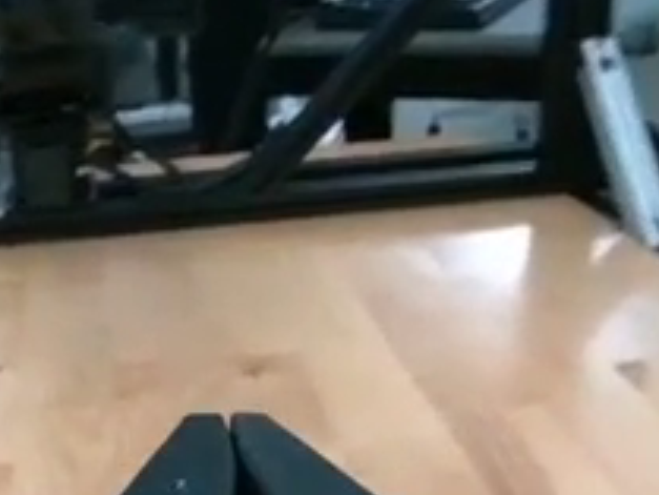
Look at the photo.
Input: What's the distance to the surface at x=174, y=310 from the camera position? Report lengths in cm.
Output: 57.2 centimeters.
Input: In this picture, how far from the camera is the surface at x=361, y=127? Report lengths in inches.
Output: 35.4 inches.
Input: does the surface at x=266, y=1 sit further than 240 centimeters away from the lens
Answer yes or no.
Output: No.
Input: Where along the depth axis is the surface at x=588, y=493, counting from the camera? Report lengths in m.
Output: 0.410 meters.
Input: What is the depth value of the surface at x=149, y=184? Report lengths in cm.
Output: 72.9 centimeters.
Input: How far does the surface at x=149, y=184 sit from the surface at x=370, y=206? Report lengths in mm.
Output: 156 millimeters.
